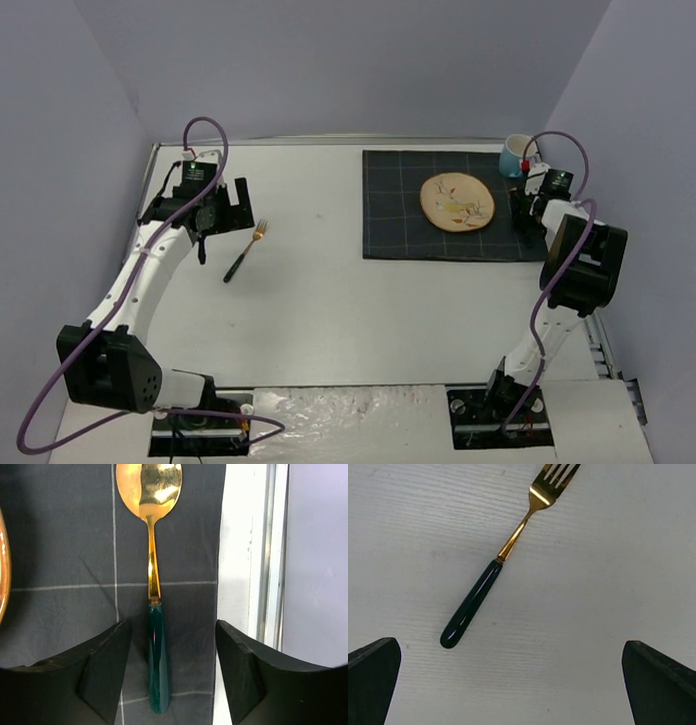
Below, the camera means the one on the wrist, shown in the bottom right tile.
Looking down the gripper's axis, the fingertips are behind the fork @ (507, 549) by 0.145 meters.
